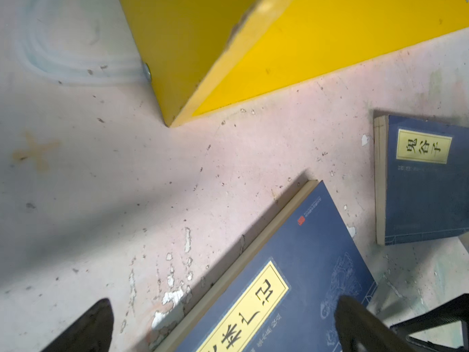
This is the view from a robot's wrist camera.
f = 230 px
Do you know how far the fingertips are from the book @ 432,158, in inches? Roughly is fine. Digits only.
12
